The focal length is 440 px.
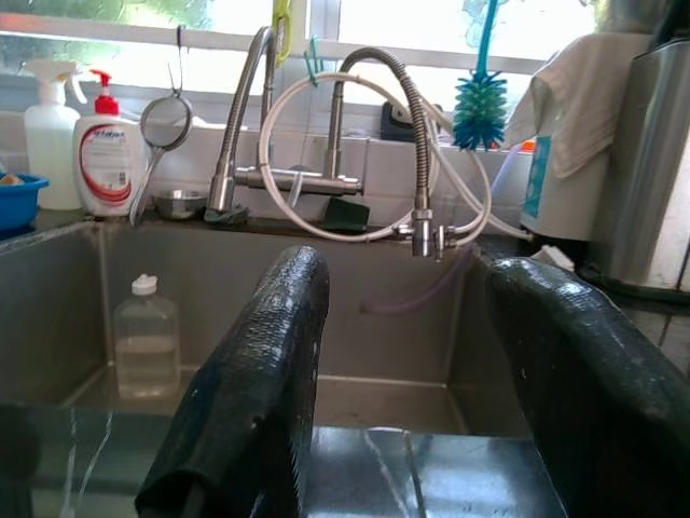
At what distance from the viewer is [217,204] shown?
1.381ft

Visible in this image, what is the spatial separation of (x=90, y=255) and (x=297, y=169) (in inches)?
11.84

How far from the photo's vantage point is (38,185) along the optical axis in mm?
474

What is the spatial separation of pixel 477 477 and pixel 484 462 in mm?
11

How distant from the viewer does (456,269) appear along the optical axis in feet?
1.934

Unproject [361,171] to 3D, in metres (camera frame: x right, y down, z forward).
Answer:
(0.019, -0.114, 0.602)

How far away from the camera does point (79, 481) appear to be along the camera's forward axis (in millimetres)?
172

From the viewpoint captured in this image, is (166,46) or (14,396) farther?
(166,46)

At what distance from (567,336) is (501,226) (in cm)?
52.4

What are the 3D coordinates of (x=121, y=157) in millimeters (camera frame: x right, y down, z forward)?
(-303, -128, 571)

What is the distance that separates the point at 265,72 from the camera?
558 millimetres

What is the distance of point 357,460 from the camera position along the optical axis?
0.191 meters

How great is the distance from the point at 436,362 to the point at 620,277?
0.279 meters

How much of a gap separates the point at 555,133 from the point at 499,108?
0.097 metres

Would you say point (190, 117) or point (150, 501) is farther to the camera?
point (190, 117)

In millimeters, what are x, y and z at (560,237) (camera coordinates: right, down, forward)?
(257, -18, 521)

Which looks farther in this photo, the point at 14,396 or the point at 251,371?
the point at 14,396

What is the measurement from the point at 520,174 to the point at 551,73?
0.150 meters

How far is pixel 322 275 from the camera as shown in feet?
0.293

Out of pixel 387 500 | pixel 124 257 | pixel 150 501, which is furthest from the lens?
pixel 124 257

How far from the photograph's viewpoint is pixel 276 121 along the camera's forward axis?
612 mm

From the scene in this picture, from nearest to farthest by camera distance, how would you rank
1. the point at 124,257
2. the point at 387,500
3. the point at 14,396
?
the point at 387,500
the point at 14,396
the point at 124,257

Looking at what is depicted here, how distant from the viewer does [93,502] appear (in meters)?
0.164
